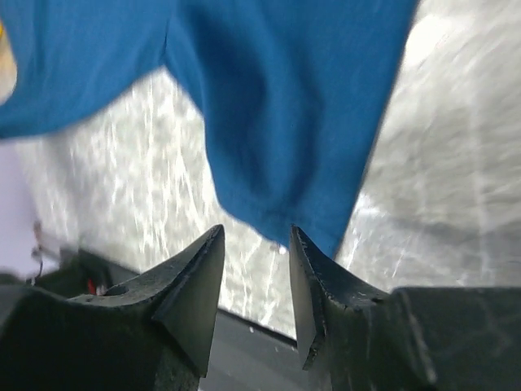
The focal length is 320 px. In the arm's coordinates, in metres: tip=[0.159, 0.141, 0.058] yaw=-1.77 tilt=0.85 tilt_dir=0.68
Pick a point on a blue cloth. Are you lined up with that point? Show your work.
Blue cloth: at (288, 79)
Where the gripper would land if lowered straight down: (317, 201)
Error right in the picture ≈ -0.021 m
Error up in the picture ≈ 0.066 m
Picture right, in the arm's axes = (cos(yaw), sin(yaw)) = (cos(-1.77), sin(-1.77)) = (-0.198, -0.980)
Picture up, in the arm's axes = (-sin(yaw), cos(yaw)) = (0.980, -0.198)
Move = error right × picture right + error up × picture up = -0.021 × (-0.198, -0.980) + 0.066 × (0.980, -0.198) = (0.069, 0.008) m
New position = tip + move = (0.159, 0.141) + (0.069, 0.008) = (0.228, 0.149) m
Length of the move = √(0.069² + 0.008²) = 0.069 m
Lined up (within 0.02 m)? 0.069 ≥ 0.02, so no
